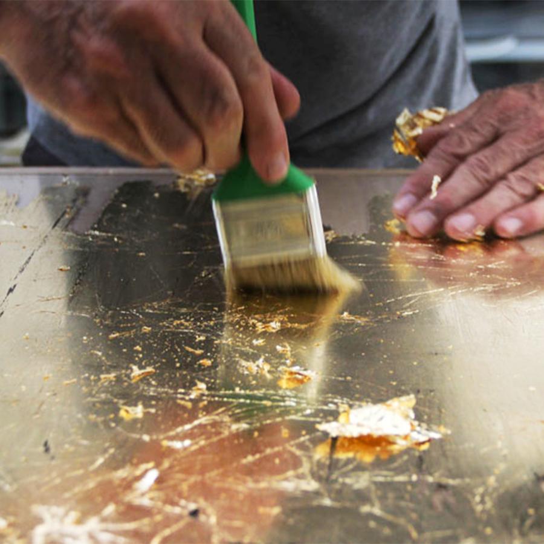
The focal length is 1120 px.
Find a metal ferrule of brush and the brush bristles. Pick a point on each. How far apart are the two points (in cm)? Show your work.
Metal ferrule of brush: pixel (270, 228), depth ≈ 49.7 cm
Brush bristles: pixel (292, 276), depth ≈ 50.9 cm
Gap in the image plane ≈ 2.4 cm
Depth gap = 50.9 - 49.7 = 1.2 cm
Total distance = sqrt(gap in the image plane^2 + depth gap^2) = sqrt(2.4^2 + 1.2^2) = 2.7 cm
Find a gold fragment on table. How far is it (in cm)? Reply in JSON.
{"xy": [376, 431], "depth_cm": 41.1}
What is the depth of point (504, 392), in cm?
43.3
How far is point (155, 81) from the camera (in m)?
0.440
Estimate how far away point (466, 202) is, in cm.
60.9
